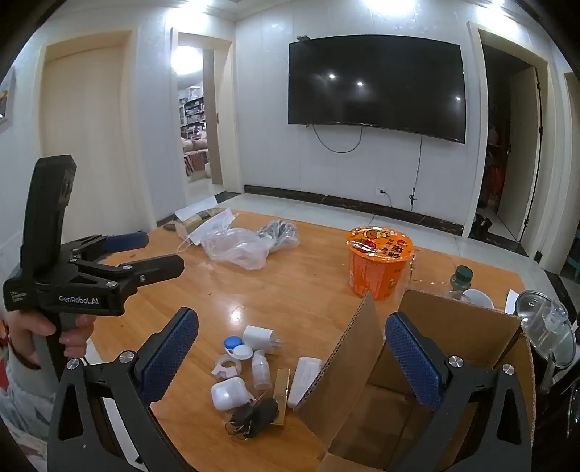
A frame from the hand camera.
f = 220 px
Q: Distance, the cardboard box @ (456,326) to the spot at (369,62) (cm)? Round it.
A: Roughly 197 centimeters
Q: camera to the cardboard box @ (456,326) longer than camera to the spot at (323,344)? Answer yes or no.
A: No
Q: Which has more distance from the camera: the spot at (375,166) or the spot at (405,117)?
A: The spot at (375,166)
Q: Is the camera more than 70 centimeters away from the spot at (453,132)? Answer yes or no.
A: Yes
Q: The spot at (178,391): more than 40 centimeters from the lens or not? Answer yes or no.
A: No
